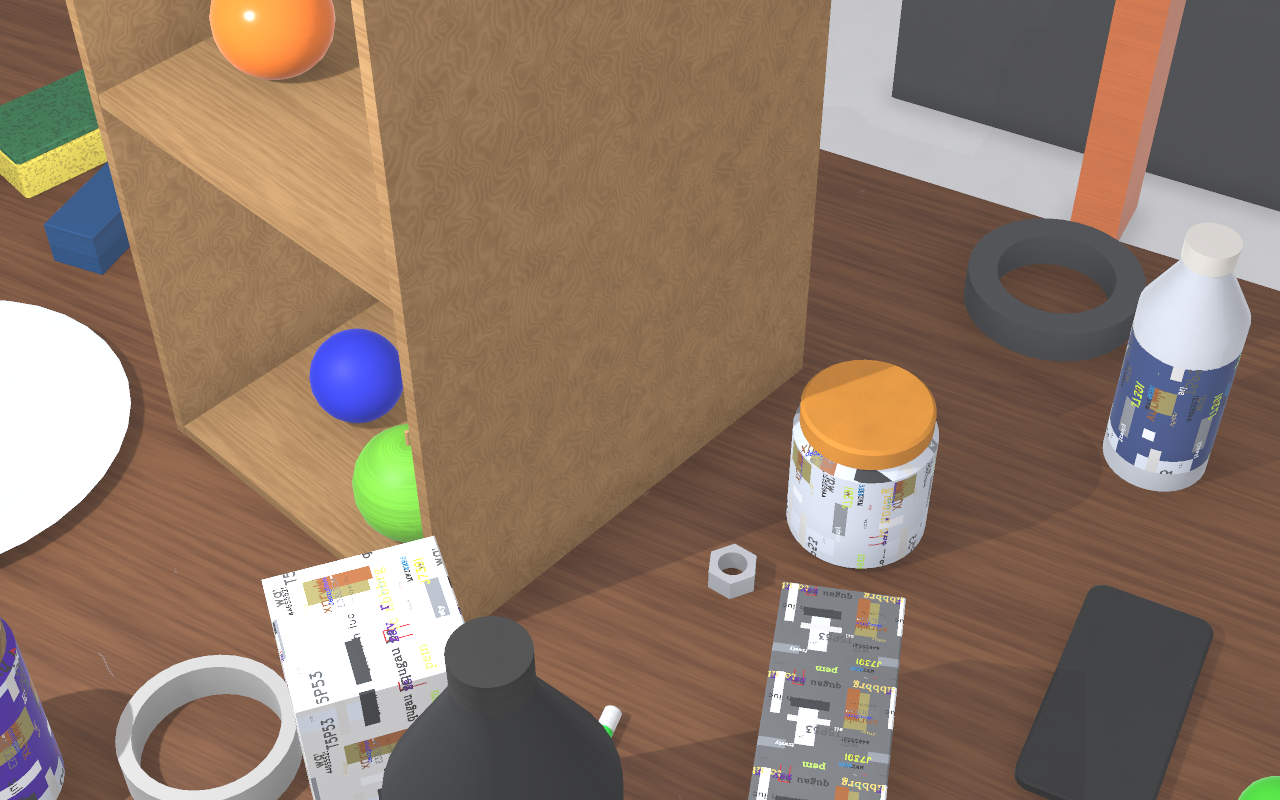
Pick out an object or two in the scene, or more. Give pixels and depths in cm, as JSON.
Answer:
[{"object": "bottle", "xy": [1179, 365], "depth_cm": 101.2}, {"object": "nut", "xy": [736, 561], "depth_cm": 103.7}]

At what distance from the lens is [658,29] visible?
0.866m

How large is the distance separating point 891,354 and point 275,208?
1.466ft

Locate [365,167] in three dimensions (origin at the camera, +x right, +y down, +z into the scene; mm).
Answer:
(-134, -114, 897)

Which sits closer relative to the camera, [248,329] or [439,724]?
[439,724]

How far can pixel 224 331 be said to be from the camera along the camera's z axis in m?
1.099

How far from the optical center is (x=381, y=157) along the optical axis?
0.768m

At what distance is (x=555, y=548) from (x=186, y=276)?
10.36 inches

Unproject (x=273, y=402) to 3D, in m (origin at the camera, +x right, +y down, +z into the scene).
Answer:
(-0.225, 0.002, 1.127)

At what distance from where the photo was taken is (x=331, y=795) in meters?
0.779

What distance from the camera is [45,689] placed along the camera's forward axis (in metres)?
0.985

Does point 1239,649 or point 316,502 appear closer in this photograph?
point 1239,649

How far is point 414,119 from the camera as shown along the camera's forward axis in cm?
76.9

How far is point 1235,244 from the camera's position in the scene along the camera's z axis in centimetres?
98.3

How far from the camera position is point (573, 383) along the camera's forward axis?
96.5cm

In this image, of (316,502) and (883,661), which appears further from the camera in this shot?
(316,502)

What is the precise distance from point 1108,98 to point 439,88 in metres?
1.882

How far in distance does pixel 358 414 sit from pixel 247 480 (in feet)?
0.250
